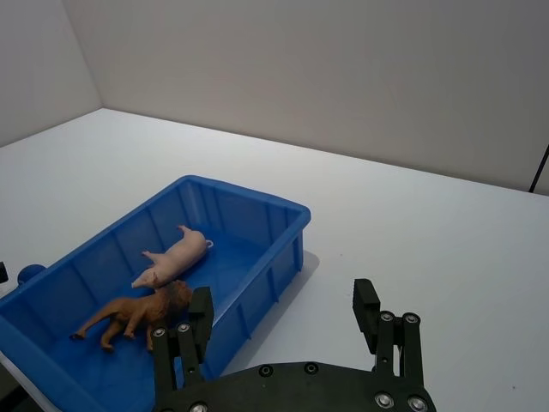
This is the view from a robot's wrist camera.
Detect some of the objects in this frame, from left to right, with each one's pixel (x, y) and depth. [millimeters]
1. blue round object: [28, 272]; 340 mm
2. brown lion figurine: [127, 314]; 306 mm
3. blue plastic bin: [256, 251]; 394 mm

